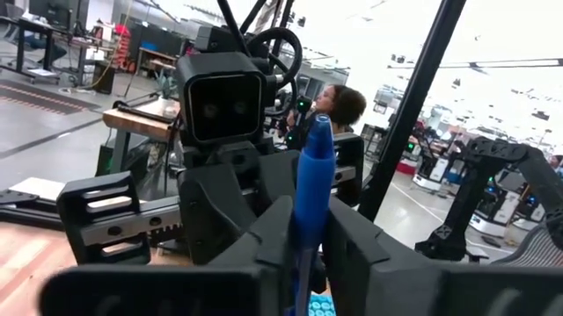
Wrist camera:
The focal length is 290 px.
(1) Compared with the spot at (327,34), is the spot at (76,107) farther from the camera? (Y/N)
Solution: N
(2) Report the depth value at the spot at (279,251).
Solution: ~0.06m
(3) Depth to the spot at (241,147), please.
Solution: ~0.19m
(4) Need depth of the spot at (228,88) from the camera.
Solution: ~0.17m
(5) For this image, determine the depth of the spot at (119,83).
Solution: ~4.86m
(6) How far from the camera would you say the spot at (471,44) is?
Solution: ~4.35m
